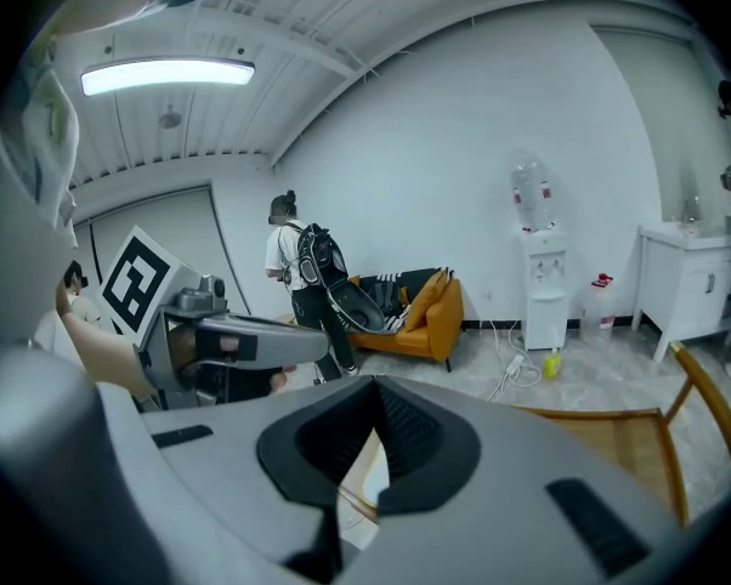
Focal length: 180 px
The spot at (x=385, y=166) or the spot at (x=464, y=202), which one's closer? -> the spot at (x=464, y=202)
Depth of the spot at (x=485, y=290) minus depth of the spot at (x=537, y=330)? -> 0.43 meters
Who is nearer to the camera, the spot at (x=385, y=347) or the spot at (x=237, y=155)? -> the spot at (x=385, y=347)
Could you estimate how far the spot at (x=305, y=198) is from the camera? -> 2.32 meters
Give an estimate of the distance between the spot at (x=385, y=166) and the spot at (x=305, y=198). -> 1.32 meters
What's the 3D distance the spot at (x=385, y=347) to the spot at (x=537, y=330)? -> 1.15 meters
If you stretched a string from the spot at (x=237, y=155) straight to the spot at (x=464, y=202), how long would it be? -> 3.14 meters
